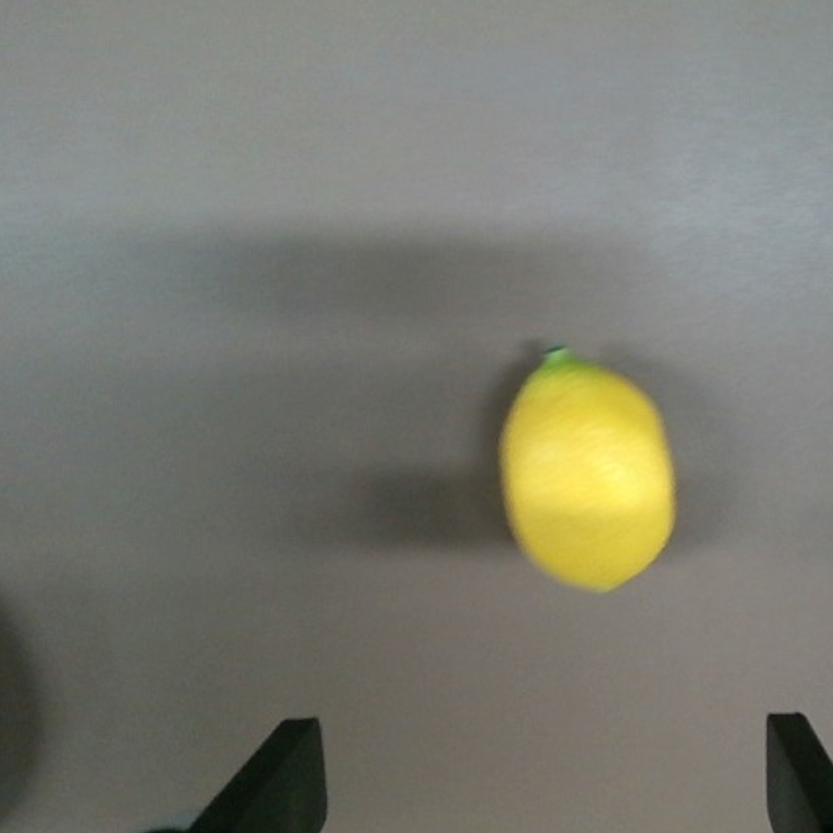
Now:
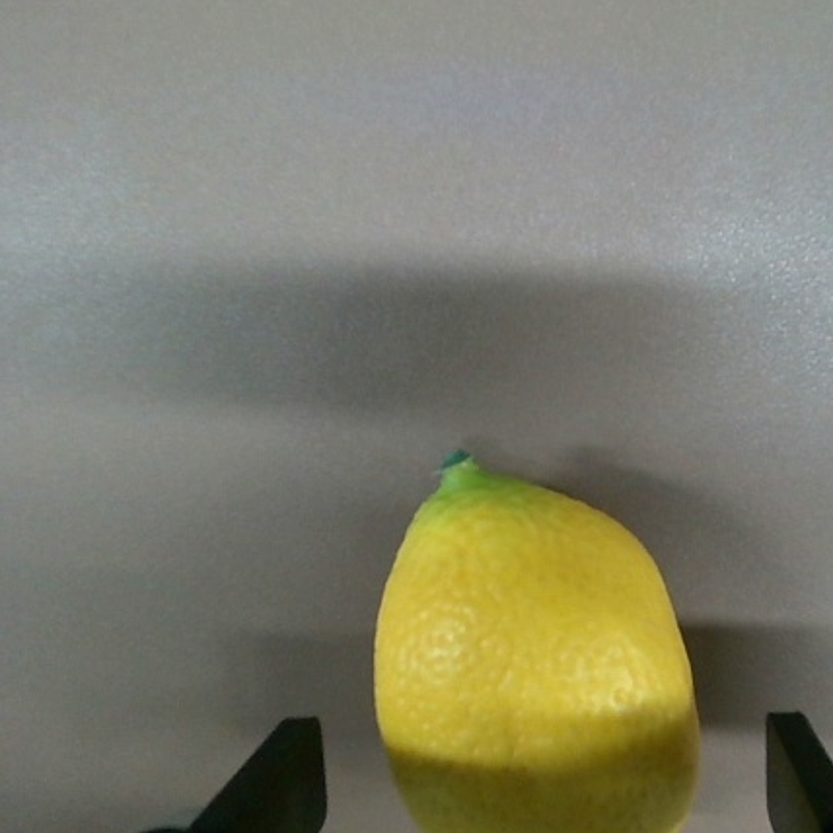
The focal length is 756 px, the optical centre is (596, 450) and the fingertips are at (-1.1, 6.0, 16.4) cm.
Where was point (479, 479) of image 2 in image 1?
[571, 360]
